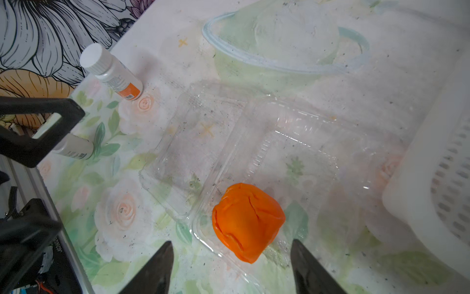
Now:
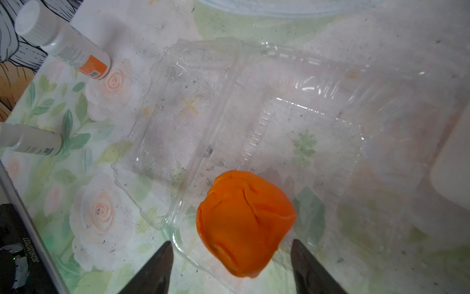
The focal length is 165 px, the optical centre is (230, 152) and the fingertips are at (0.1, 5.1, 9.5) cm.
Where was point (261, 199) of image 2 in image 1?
[261, 204]
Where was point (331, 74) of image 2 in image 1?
[314, 120]
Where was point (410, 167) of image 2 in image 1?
[370, 190]
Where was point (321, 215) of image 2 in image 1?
[305, 223]
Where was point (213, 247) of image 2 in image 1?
[225, 236]
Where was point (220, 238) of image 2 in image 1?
[231, 230]
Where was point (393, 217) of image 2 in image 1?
[357, 227]
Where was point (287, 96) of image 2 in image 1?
[283, 130]
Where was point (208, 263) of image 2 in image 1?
[219, 250]
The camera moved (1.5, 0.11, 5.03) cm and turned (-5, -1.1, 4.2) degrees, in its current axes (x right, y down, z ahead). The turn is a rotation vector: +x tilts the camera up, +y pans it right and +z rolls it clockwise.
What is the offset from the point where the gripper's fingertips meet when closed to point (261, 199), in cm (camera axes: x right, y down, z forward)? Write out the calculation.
In image 1: (261, 204)
Lens distortion: small, but non-square pixels can throw off triangulation
Depth ≈ 11.6 cm
Right of the camera ≈ 2.2 cm
Down from the camera ≈ 3.1 cm
From the fingertips = (right, down, depth) - fingertips = (2.2, 3.1, 11.6) - (0.1, 5.1, 9.5) = (2.1, -2.0, 2.1) cm
Between the fingers? no
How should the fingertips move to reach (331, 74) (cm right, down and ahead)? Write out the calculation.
In image 1: (314, 120)
Lens distortion: small, but non-square pixels can throw off triangulation
Depth ≈ 16.5 cm
Right of the camera ≈ 10.2 cm
Down from the camera ≈ -7.3 cm
From the fingertips = (right, down, depth) - fingertips = (10.2, -7.3, 16.5) - (0.1, 5.1, 9.5) = (10.1, -12.4, 7.0) cm
Between the fingers? no
